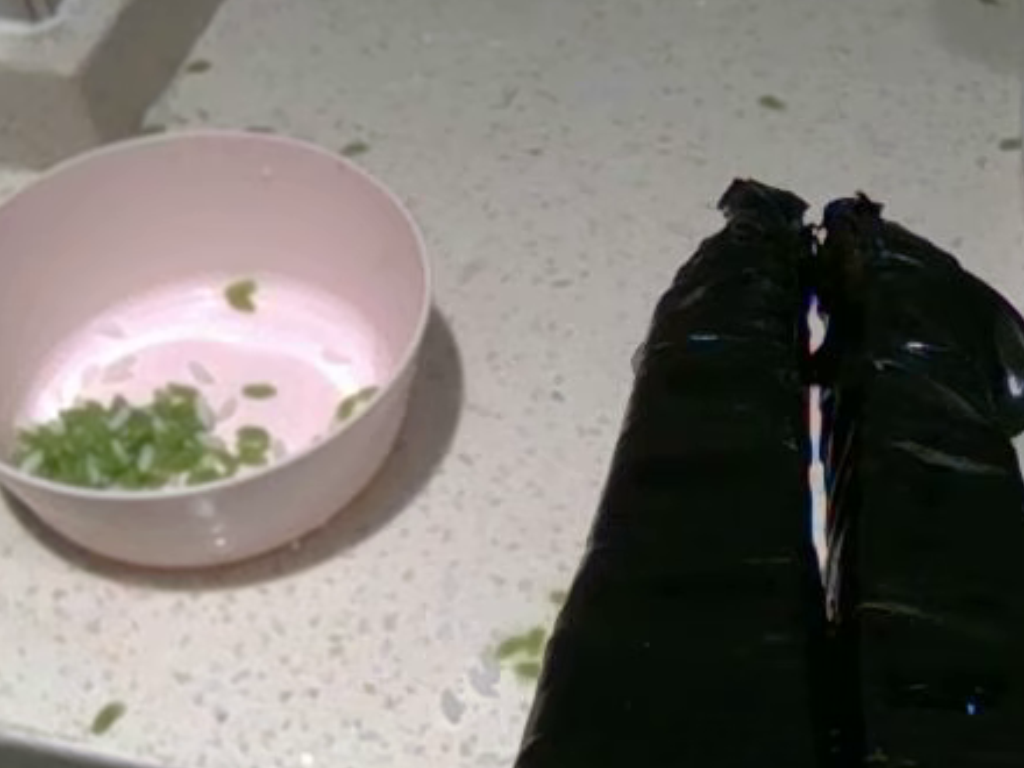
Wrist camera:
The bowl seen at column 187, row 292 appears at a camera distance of 41.4cm.
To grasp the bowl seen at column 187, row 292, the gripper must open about 11.8cm.
